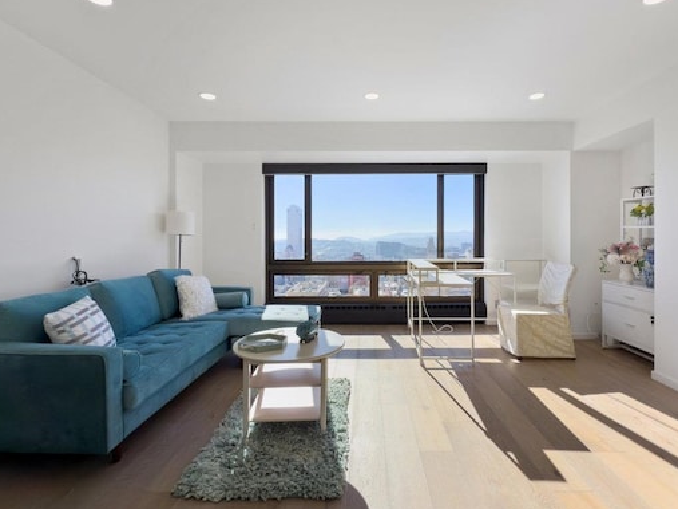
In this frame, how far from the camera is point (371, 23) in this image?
6.75 feet

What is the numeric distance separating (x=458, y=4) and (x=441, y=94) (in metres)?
1.27

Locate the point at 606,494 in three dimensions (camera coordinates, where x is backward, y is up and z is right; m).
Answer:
(-1.52, -1.11, 1.25)

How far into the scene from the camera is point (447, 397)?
2.55m

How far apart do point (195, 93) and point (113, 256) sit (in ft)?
5.55

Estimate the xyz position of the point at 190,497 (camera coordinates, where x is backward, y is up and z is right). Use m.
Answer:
(-1.70, -1.10, -0.66)

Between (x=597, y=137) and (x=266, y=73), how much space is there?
3.34 metres

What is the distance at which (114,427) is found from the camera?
1.91 m

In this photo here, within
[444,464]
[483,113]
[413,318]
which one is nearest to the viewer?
[444,464]

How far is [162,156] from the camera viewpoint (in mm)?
4071

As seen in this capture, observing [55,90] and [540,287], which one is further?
[540,287]

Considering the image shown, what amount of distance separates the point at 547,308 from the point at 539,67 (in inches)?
92.5

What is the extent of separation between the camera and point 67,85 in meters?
2.82

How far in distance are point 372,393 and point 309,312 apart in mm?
1183

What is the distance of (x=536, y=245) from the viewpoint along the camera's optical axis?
174 inches

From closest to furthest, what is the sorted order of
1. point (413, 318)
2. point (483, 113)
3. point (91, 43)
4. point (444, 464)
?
1. point (444, 464)
2. point (91, 43)
3. point (483, 113)
4. point (413, 318)

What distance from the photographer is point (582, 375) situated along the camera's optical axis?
9.20 ft

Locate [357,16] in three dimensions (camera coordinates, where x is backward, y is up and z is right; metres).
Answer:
(-2.00, 1.44, 0.13)

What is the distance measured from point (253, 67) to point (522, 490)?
3.24m

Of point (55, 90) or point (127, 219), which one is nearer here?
point (55, 90)

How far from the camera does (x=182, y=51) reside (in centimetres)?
256

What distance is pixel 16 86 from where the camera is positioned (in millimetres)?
2461
